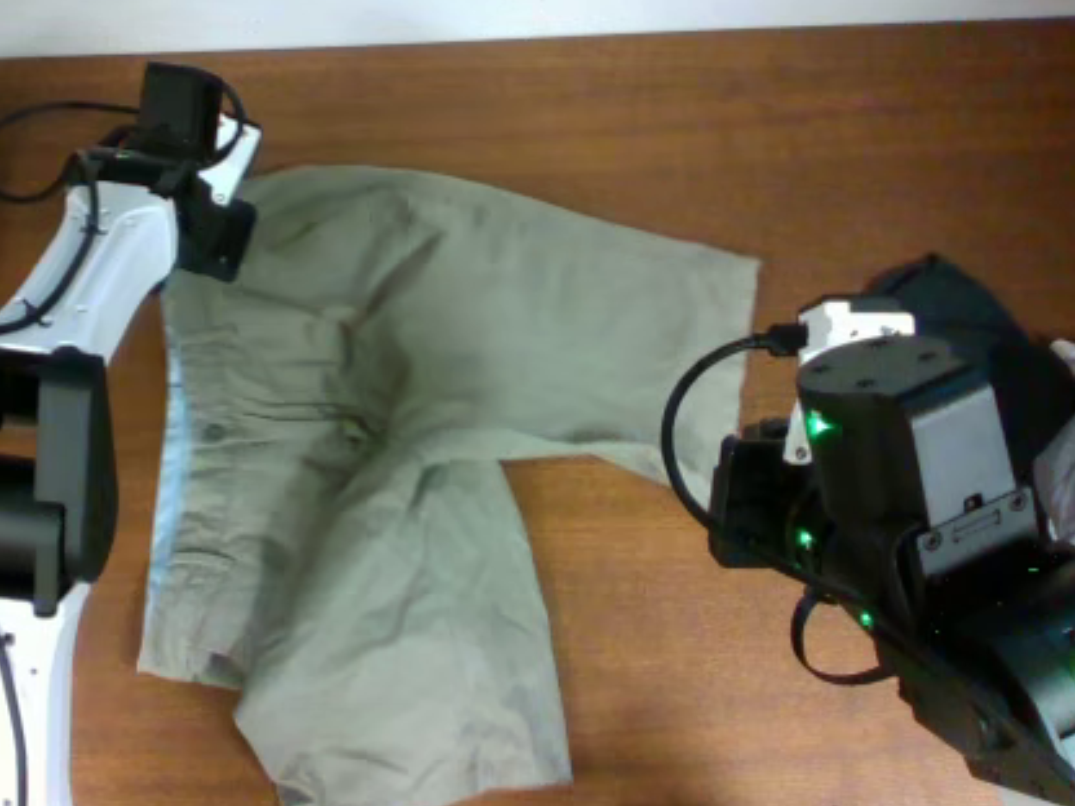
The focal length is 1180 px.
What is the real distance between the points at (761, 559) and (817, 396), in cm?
14.5
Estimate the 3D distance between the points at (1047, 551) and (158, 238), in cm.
50.1
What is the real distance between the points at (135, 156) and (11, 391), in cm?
21.1
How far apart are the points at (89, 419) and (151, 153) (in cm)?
24.5
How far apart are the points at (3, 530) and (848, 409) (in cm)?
39.9
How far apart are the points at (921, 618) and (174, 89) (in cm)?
57.9
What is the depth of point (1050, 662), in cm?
38.7
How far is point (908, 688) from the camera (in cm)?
42.7
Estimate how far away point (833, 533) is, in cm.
50.1
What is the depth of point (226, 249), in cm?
93.2
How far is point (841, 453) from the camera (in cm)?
45.0
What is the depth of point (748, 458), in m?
0.553
